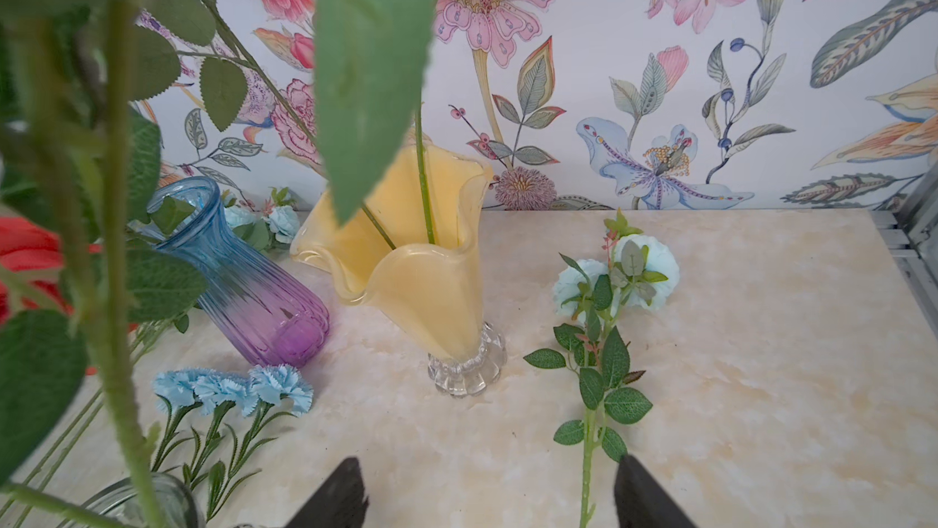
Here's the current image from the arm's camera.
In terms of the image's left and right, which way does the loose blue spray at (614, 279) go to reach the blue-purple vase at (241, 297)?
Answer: left
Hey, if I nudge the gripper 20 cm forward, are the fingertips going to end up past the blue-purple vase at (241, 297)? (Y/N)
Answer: N
